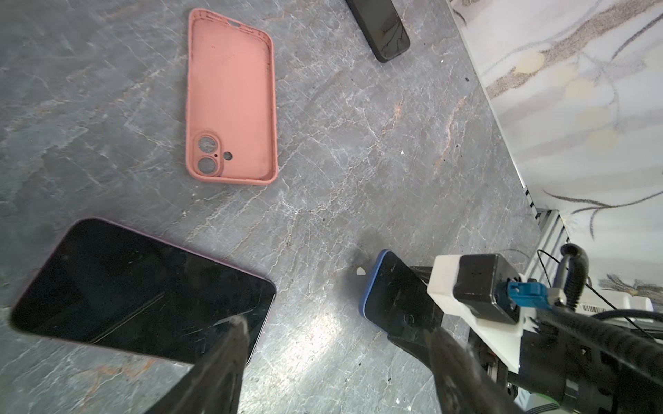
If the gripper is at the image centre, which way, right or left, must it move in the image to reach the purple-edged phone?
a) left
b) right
a
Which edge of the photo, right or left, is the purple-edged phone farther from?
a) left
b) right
b
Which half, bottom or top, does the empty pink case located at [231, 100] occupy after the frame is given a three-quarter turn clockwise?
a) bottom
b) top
a
